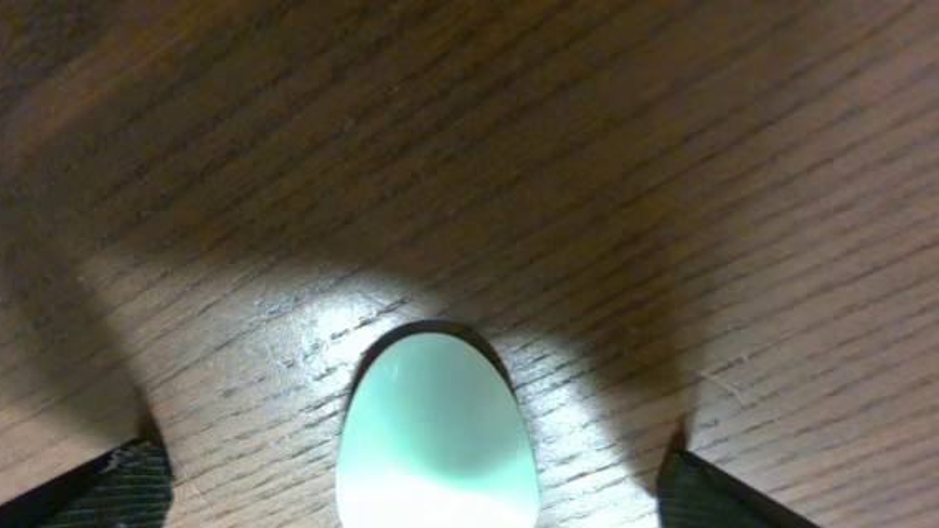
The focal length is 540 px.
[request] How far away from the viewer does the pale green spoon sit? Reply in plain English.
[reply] Depth: 3.5 inches.
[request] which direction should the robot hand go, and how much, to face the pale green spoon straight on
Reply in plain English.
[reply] Move 0.2 inches right and 0.2 inches up.
